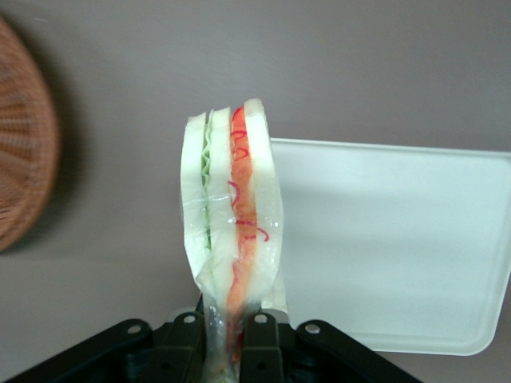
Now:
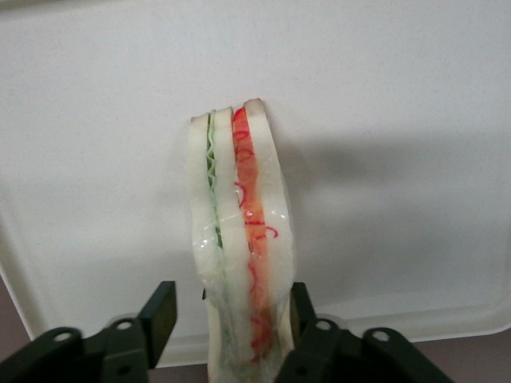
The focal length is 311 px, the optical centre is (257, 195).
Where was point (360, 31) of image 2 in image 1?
[432, 187]
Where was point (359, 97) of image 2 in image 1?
[424, 216]
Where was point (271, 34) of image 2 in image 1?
[390, 179]
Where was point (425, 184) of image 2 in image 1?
[447, 266]
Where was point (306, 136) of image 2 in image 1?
[394, 229]
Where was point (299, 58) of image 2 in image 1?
[400, 192]
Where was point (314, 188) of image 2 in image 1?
[391, 257]
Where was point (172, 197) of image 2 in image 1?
[314, 246]
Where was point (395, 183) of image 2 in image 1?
[432, 262]
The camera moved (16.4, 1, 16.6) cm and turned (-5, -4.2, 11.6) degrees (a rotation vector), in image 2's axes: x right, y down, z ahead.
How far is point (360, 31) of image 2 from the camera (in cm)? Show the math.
In image 1: (432, 187)
Lens distortion: small
Without the rotation = (432, 187) rotated by (5, 4.2, -11.6) degrees = (457, 119)
Shift in x = 457 - 360 = 97 px
Pixels from centre = 457 - 257 = 200 px
Depth = (focal length * move right - pixels from centre * move ahead) / shift = (311 * 16.4 - 200 * 16.6) / 97 = (5100.4 - 3320) / 97 = 1780.4 / 97 = 18.4 cm
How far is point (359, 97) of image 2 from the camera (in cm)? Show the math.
In image 1: (424, 216)
Lens distortion: small
Without the rotation = (424, 216) rotated by (5, 4.2, -11.6) degrees = (453, 151)
Shift in x = 453 - 359 = 94 px
Pixels from centre = 453 - 257 = 196 px
Depth = (focal length * move right - pixels from centre * move ahead) / shift = (311 * 16.4 - 196 * 16.6) / 94 = (5100.4 - 3253.6) / 94 = 1846.8 / 94 = 19.6 cm
